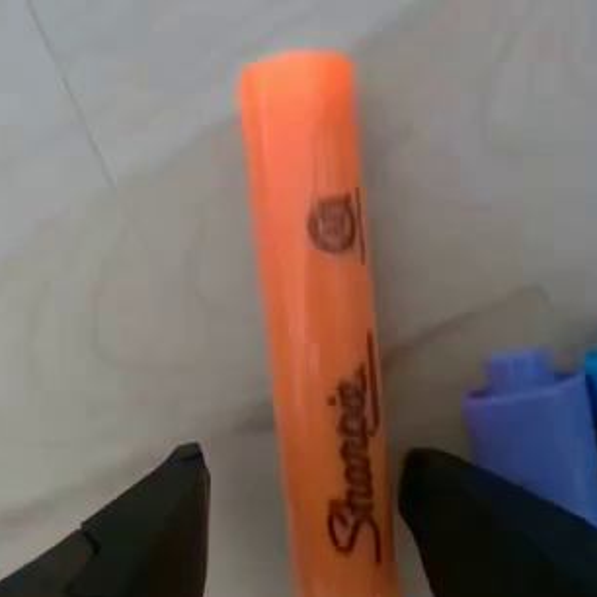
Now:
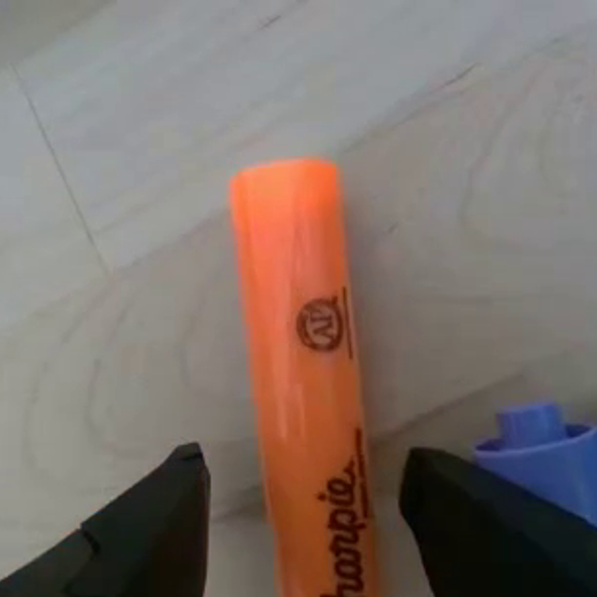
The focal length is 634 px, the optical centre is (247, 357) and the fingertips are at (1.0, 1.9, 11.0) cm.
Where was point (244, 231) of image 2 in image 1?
[254, 129]
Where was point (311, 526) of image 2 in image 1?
[321, 434]
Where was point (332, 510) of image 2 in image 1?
[342, 414]
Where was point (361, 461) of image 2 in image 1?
[373, 368]
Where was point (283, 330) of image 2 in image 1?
[294, 230]
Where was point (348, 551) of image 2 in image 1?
[358, 457]
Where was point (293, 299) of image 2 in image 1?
[305, 199]
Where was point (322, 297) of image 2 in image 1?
[335, 196]
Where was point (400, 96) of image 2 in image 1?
out of view
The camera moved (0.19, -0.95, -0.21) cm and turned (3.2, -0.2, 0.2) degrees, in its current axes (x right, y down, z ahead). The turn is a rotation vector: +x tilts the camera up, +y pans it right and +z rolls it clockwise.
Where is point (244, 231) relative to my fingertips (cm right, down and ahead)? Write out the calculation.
Same point in image 1: (254, 129)
Lens distortion: small
Corrected for the turn = (254, 129) rotated by (-3.2, 0.2, -0.2) degrees = (255, 168)
Disparity in y = 168 - 231 = -63 px
Pixels from centre = 168 - 357 = -189 px
Depth = (focal length * move down - pixels from centre * move ahead) / disparity = (634 * (-0.95) - (-189) * (-0.21)) / (-63) = (-602.3 - 39.69) / (-63) = -641.99 / (-63) = 10.2 cm
Right of the camera = (x - centre x) * depth / focal length = (244 - 247) * 10.2 / 634 = 0.0 cm
Down from the camera = (y - centre y) * depth / focal length = (231 - 357) * 10.2 / 634 = -2.0 cm
Offset = (right, down, depth) - fingertips = (0.0, -2.0, 10.2) - (1.0, 1.9, 11.0) = (-1.0, -3.9, -0.8) cm
If I closed now, would that point be between the fingertips? no
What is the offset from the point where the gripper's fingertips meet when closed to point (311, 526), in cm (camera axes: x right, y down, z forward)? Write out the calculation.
Same point in image 1: (321, 434)
Lens distortion: small
Corrected for the turn = (321, 434) rotated by (-3.2, 0.2, -0.2) degrees = (324, 470)
Disparity in y = 470 - 526 = -56 px
Pixels from centre = 470 - 357 = 113 px
Depth = (focal length * move down - pixels from centre * move ahead) / disparity = (634 * (-0.95) - 113 * (-0.21)) / (-56) = (-602.3 - (-23.73)) / (-56) = -578.57 / (-56) = 10.3 cm
Right of the camera = (x - centre x) * depth / focal length = (311 - 247) * 10.3 / 634 = 1.0 cm
Down from the camera = (y - centre y) * depth / focal length = (526 - 357) * 10.3 / 634 = 2.7 cm
Offset = (right, down, depth) - fingertips = (1.0, 2.7, 10.3) - (1.0, 1.9, 11.0) = (0.0, 0.8, -0.7) cm
If I closed now, would that point be between the fingertips? yes
